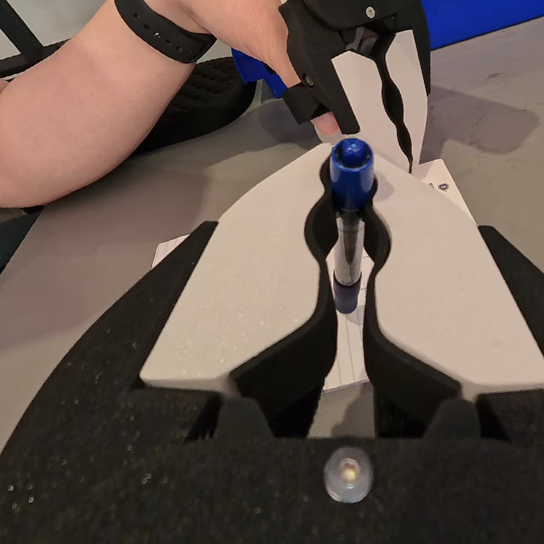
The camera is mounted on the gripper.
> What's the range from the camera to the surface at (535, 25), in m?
Around 0.290m
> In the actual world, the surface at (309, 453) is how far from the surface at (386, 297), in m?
Around 0.031m
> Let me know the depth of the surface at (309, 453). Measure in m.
Around 0.056m
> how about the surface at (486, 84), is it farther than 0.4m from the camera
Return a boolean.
False
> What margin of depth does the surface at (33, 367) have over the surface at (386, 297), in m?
Around 0.214m
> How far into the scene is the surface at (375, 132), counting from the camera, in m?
Around 0.208m
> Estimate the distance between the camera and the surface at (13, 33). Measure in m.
Around 1.632m
